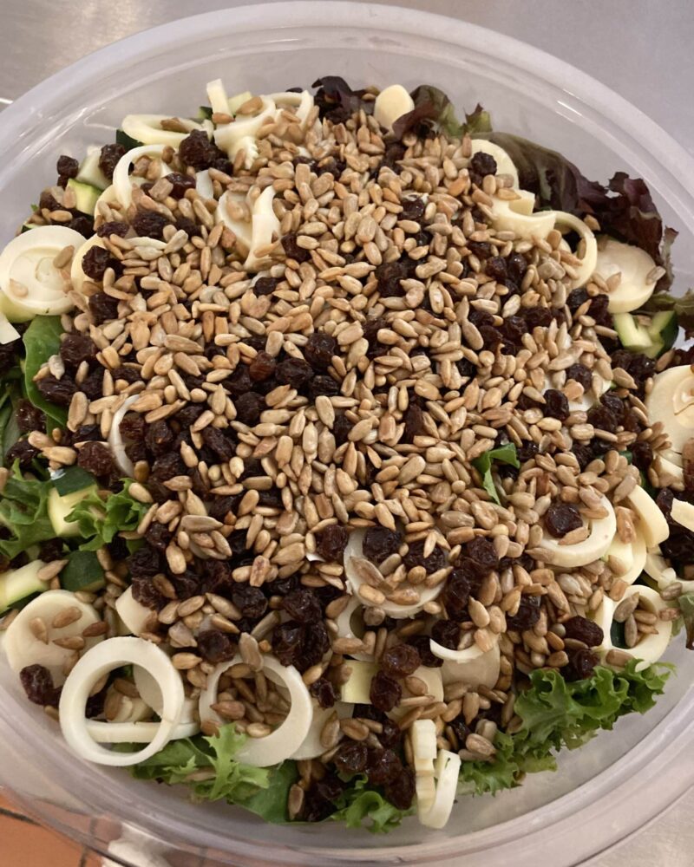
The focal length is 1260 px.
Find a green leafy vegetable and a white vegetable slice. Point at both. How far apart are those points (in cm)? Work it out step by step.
Green leafy vegetable: at (563, 720), depth ≈ 36.9 cm
White vegetable slice: at (101, 668), depth ≈ 36.5 cm
Gap across the image ≈ 13.6 cm
Depth gap = 36.9 - 36.5 = 0.4 cm
Total distance = sqrt(gap across the image^2 + depth gap^2) = sqrt(13.6^2 + 0.4^2) = 13.6 cm
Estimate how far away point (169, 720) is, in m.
0.358
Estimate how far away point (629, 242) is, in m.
0.438
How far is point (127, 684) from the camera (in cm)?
37.3
